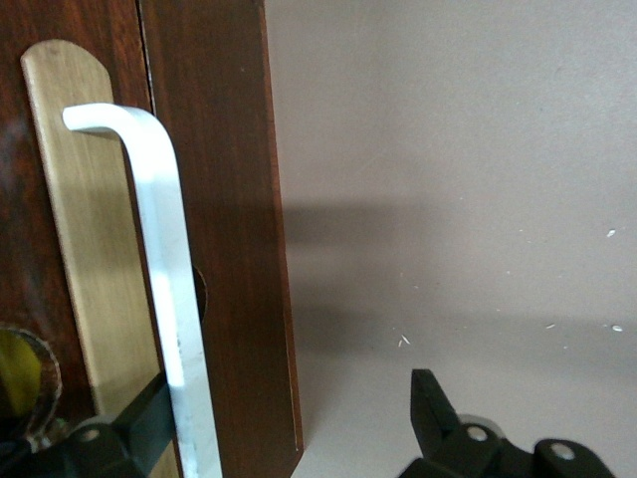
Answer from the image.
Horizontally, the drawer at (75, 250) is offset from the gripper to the left.
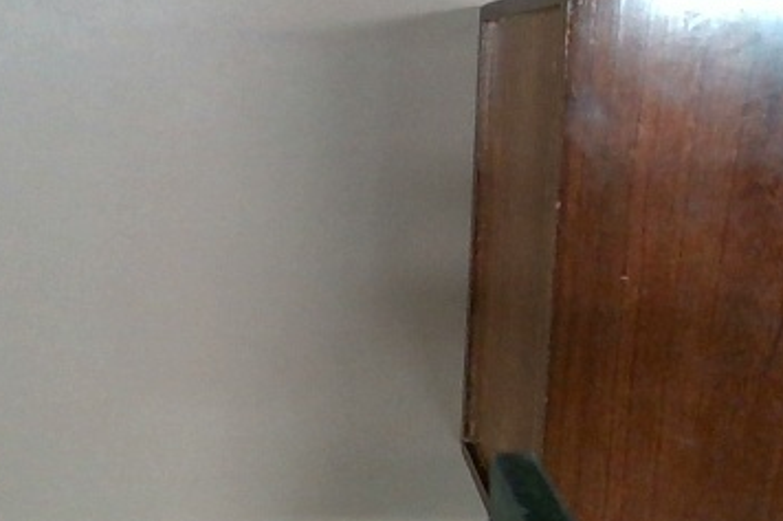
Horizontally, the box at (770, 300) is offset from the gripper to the right.
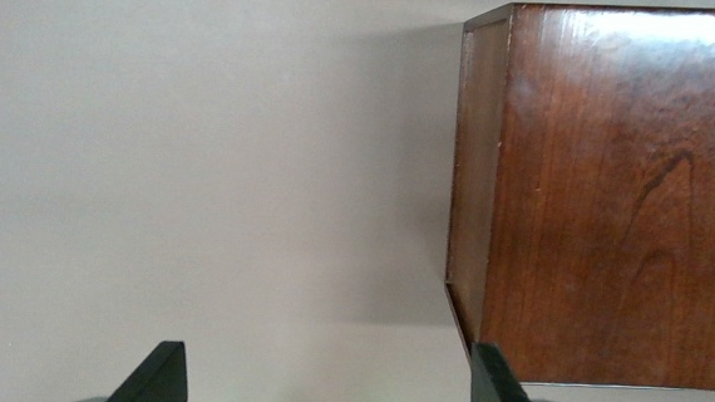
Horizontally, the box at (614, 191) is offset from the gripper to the right.
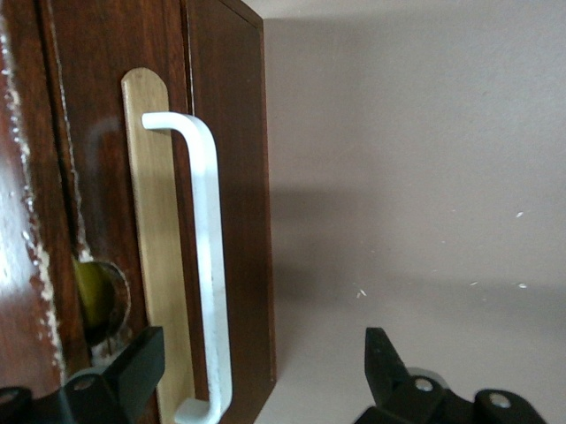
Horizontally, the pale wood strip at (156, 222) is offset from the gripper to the left.
